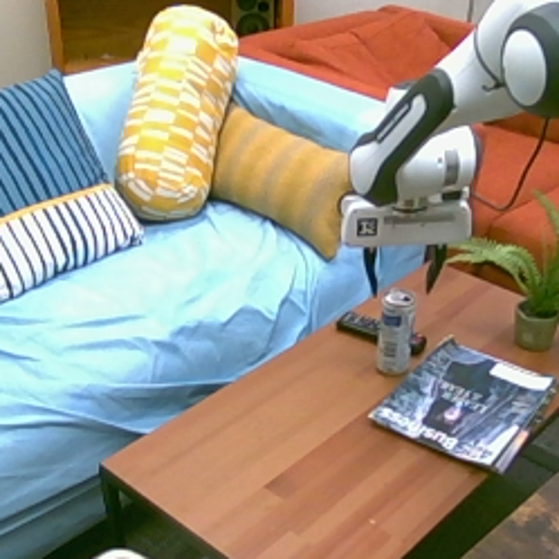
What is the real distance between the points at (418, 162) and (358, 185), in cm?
8.4
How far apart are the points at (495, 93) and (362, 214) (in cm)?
38.8
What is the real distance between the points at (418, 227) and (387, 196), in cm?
20.6
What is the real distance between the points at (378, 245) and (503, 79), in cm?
44.9
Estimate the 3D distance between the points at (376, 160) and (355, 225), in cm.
21.6
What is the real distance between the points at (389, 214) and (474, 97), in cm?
36.1
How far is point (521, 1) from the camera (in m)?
0.884
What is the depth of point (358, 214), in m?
1.340
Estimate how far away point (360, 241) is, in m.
1.368
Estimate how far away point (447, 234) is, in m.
1.367
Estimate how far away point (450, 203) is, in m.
1.319
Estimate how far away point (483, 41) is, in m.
0.951
